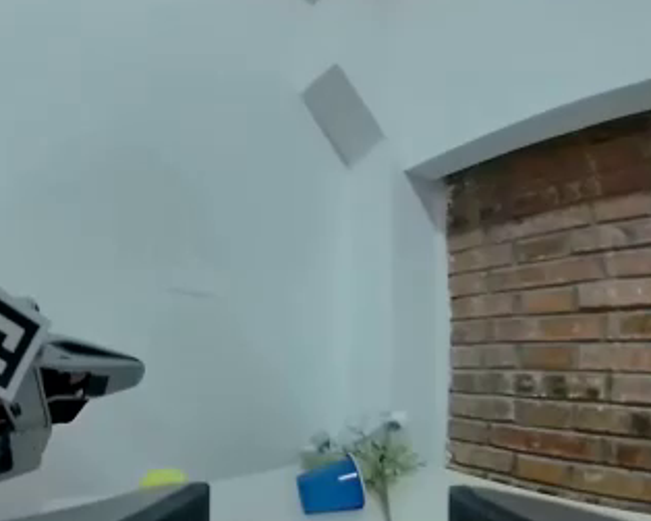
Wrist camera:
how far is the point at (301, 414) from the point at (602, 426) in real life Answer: 61 cm
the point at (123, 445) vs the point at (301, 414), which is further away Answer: the point at (301, 414)
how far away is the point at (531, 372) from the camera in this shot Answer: 56 cm
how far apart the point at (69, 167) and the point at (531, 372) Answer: 98 cm
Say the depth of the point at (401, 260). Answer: 71 cm
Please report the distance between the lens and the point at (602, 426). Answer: 42 cm
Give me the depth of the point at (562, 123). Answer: 55 cm
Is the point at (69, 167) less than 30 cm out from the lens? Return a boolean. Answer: false
